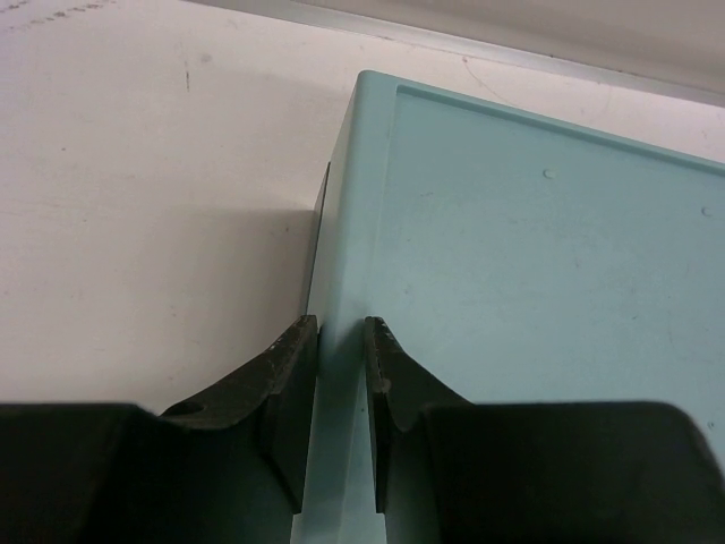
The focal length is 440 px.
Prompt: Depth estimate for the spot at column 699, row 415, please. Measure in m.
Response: 0.177

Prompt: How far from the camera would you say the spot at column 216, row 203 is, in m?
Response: 0.313

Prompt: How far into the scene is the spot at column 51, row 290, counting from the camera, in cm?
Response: 28.1

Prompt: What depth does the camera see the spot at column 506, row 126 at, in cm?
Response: 18.6

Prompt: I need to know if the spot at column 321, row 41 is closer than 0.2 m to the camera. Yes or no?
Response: No

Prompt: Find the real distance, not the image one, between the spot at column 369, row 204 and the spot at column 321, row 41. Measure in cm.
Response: 25.8

